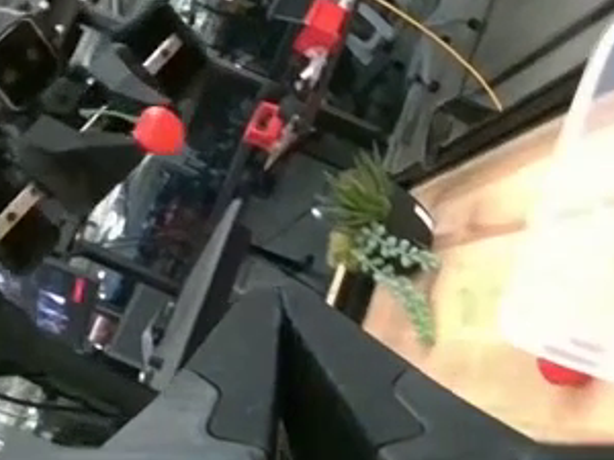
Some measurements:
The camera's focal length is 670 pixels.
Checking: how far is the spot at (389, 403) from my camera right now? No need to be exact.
0.07m
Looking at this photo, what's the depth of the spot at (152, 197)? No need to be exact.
3.81m
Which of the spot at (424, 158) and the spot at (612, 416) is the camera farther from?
The spot at (424, 158)
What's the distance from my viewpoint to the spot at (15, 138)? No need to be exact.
0.35m
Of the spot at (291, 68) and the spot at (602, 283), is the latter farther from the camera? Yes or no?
No
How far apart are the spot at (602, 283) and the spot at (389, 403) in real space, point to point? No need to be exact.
0.39m
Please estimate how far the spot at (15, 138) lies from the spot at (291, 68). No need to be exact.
2.80m
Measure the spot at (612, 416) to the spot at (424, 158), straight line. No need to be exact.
0.42m
